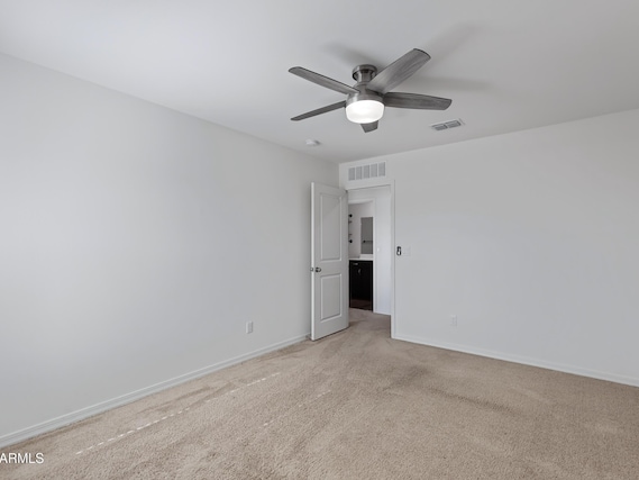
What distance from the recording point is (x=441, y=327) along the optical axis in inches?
163

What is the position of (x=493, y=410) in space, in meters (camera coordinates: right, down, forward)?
(1.31, 1.28, 2.56)

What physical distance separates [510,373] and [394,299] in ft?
5.10

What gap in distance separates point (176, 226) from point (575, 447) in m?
3.35

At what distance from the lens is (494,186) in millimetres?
3773

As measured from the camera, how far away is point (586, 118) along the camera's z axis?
10.6 ft

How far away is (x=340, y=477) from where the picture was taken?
185cm

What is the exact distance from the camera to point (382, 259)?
20.6 feet

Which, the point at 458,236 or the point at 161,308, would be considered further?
the point at 458,236

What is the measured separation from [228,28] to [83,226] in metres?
1.75

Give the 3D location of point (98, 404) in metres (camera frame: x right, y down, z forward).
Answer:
(-1.65, 1.23, 2.59)

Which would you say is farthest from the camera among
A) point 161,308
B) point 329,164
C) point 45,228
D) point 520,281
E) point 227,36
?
point 329,164

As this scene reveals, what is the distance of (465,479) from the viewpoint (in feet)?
5.99

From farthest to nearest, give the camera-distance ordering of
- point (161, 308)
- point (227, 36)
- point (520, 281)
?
point (520, 281) > point (161, 308) > point (227, 36)

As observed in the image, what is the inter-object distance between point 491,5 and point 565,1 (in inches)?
14.1

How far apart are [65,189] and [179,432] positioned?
6.11 feet

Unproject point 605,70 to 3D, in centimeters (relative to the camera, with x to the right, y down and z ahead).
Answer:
(197, -117, 234)

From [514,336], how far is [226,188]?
341 centimetres

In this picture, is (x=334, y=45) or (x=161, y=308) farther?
(x=161, y=308)

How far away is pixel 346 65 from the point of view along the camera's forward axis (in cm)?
229

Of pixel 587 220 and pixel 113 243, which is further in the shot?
pixel 587 220

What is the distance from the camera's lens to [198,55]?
86.4 inches

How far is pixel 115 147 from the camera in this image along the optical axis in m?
2.72
